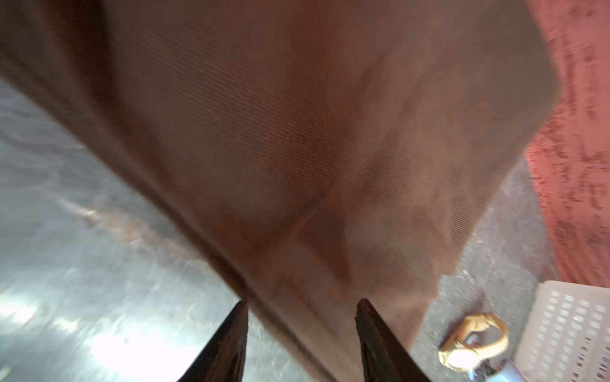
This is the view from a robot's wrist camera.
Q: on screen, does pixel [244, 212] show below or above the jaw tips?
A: above
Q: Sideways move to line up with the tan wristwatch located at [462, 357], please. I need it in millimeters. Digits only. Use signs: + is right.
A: 164
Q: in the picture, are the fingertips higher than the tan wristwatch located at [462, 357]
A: yes
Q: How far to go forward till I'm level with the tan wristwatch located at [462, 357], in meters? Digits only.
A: 0.060
